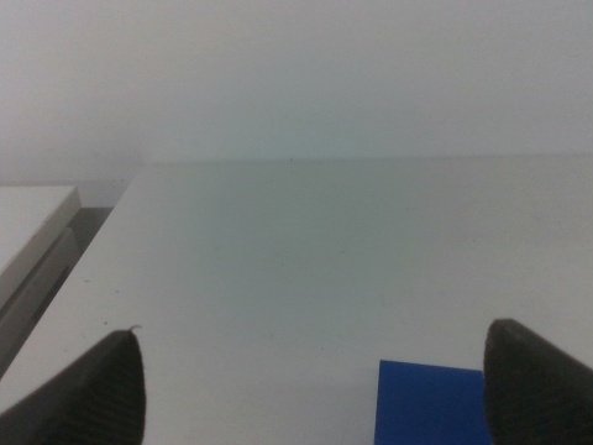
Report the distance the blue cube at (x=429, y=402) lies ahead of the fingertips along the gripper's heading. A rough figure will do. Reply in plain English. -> 12 centimeters more.
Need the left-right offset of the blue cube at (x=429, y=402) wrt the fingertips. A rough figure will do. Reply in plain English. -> 6 centimeters to the right, more or less.
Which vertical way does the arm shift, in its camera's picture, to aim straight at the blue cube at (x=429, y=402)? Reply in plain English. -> Down, as the camera sees it.
